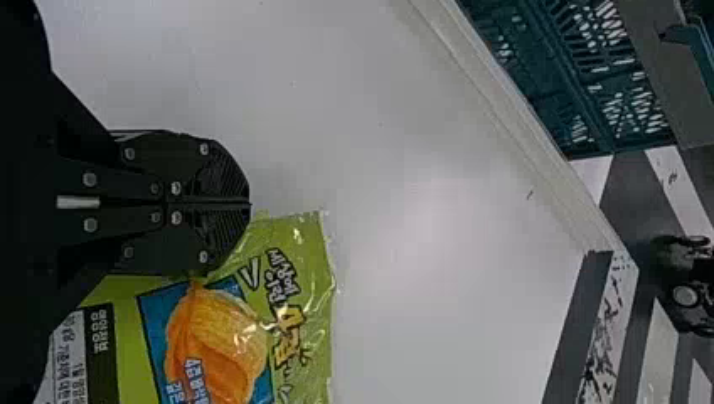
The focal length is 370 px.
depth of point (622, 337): 224 centimeters
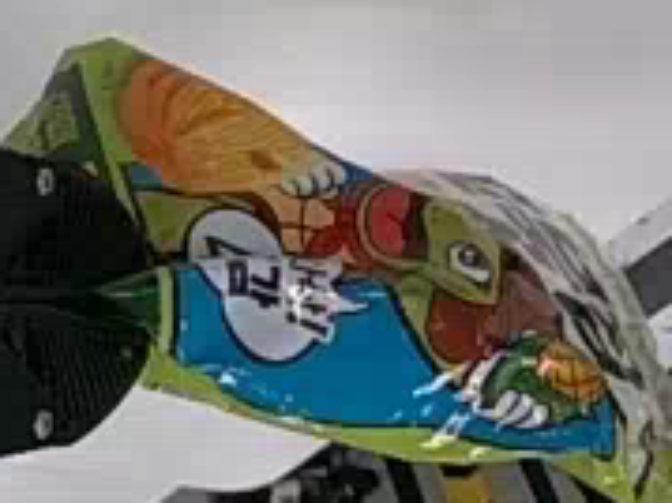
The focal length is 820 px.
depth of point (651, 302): 220 centimeters
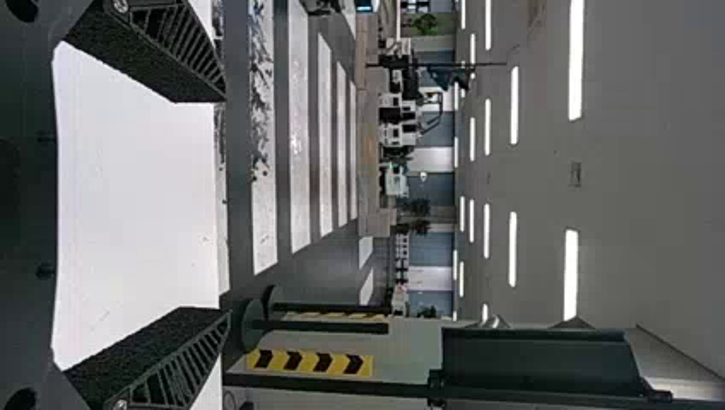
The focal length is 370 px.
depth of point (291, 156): 312 centimeters
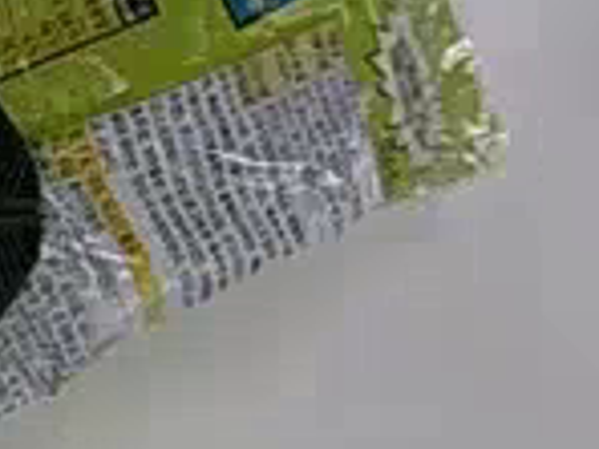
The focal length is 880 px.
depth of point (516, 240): 34 centimeters
